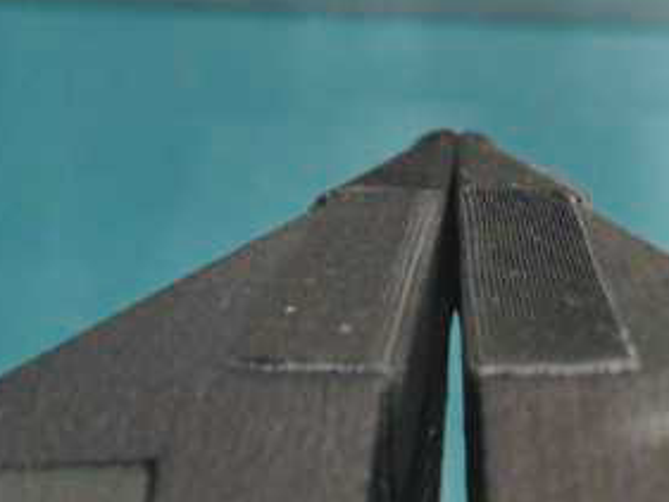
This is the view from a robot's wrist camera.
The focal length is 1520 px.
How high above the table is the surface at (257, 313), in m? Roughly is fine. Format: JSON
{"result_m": 0.17}
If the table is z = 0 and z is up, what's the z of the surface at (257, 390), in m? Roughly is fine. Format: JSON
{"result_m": 0.18}
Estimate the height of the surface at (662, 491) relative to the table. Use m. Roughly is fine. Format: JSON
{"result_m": 0.19}
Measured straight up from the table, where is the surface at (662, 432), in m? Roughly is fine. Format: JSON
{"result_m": 0.19}
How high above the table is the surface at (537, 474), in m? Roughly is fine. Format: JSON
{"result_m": 0.19}
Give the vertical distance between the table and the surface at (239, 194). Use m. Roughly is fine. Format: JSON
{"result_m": 0.00}
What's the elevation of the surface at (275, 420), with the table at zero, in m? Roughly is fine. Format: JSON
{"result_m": 0.19}
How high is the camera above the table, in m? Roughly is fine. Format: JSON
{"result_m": 0.26}
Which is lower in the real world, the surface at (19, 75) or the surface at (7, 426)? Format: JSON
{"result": "surface at (19, 75)"}
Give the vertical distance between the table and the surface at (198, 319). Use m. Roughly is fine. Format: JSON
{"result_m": 0.17}
